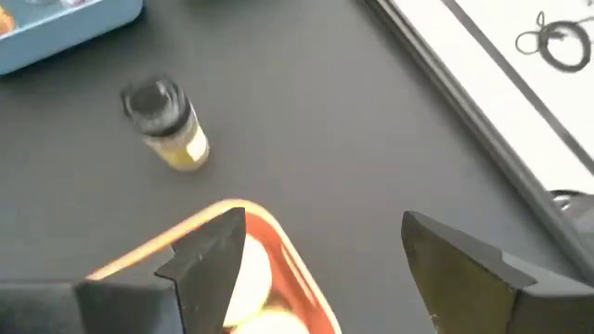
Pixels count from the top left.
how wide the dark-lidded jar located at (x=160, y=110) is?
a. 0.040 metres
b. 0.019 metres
a
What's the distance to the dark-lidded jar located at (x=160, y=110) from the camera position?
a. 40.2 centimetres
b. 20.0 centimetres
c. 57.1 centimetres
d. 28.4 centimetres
b
